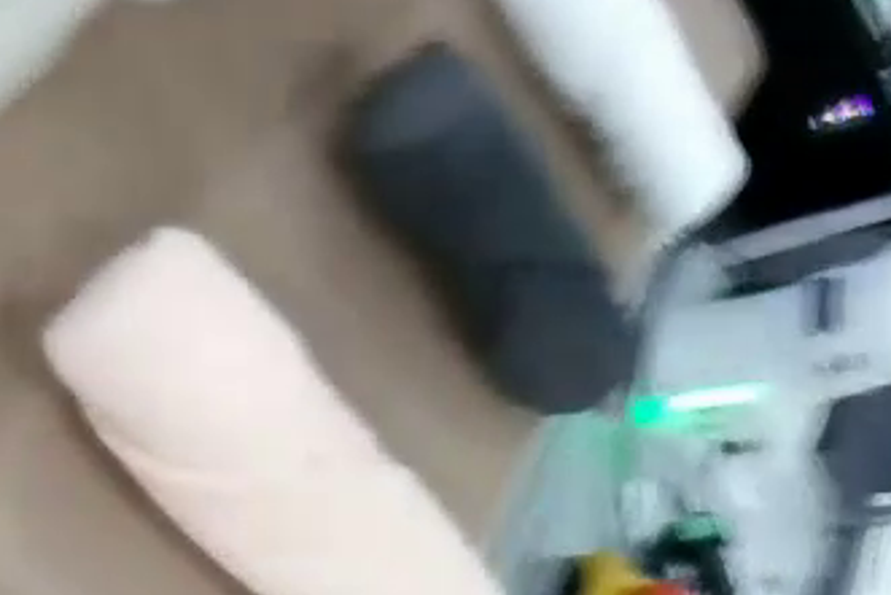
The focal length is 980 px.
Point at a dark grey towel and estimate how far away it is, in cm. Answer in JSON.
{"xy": [434, 146], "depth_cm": 42.4}
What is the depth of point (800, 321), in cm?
84.9
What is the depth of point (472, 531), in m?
0.501
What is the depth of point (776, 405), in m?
0.892
